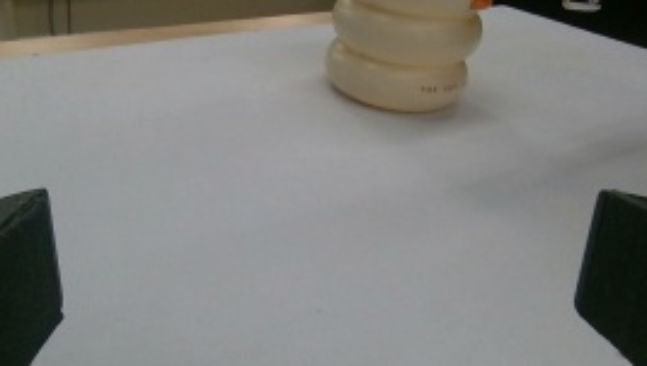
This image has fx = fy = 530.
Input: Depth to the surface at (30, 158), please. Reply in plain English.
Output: The surface at (30, 158) sits about 0.255 m away.
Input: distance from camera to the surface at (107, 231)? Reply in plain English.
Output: About 0.217 m.
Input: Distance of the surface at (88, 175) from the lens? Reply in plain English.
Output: I'd estimate 0.250 m.
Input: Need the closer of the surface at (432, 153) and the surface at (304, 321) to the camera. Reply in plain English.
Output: That's the surface at (304, 321).
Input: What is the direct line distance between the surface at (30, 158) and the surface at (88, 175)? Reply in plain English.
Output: ~0.036 m
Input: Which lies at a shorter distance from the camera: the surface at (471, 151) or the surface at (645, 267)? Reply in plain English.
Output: Going with the surface at (645, 267).
